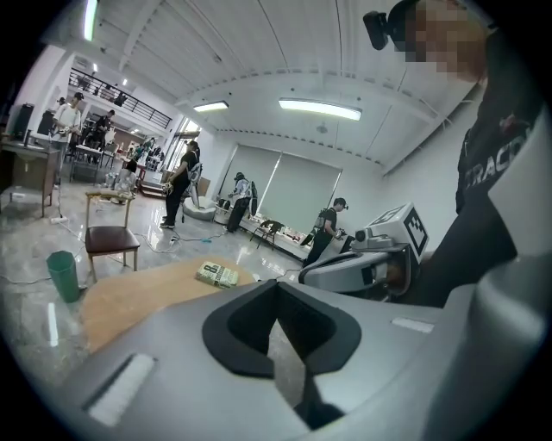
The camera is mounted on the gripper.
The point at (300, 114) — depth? The estimated depth of the point at (300, 114) from the camera is 2.206 m.
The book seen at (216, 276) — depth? The estimated depth of the book seen at (216, 276) from the camera is 0.751 m.
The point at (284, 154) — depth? The estimated depth of the point at (284, 154) from the camera is 3.651 m.
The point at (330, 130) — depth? The estimated depth of the point at (330, 130) from the camera is 2.352 m.
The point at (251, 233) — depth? The estimated depth of the point at (251, 233) from the camera is 3.653 m.
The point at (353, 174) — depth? The estimated depth of the point at (353, 174) from the camera is 2.869 m.
